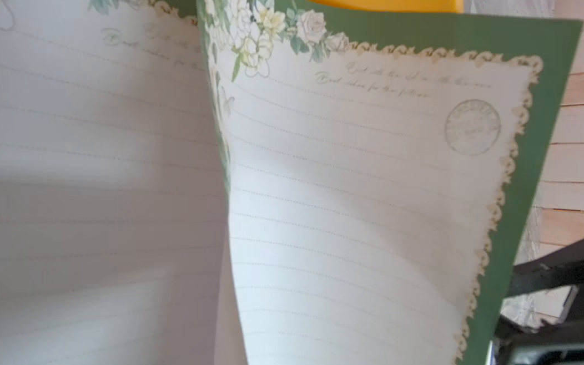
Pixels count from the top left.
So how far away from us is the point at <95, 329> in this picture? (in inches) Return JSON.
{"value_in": 4.4}

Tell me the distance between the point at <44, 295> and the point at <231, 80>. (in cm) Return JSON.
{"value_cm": 8.7}

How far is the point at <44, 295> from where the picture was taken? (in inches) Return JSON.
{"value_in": 4.0}

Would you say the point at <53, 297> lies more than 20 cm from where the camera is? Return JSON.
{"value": false}

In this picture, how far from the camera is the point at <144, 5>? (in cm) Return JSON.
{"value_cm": 11.7}

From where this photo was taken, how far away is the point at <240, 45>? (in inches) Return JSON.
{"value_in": 5.5}

